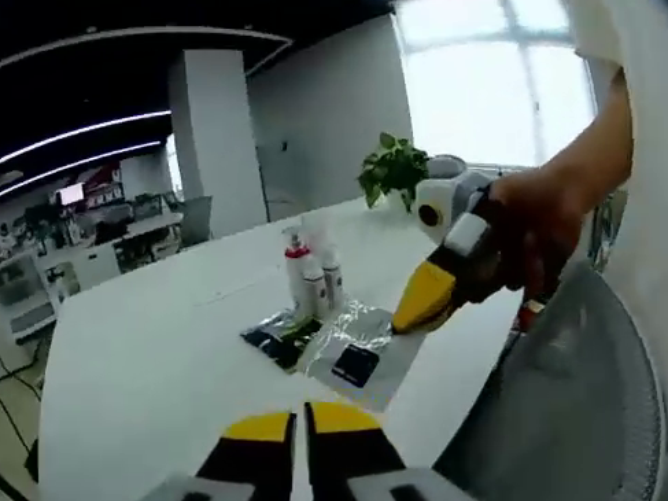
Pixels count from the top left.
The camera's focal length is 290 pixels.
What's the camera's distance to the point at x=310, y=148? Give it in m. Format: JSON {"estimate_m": 3.33}
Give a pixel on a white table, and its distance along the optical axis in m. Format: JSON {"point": [154, 352], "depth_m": 0.43}
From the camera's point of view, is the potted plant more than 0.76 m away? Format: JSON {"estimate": true}
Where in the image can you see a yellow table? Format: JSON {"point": null}
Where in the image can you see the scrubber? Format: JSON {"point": null}
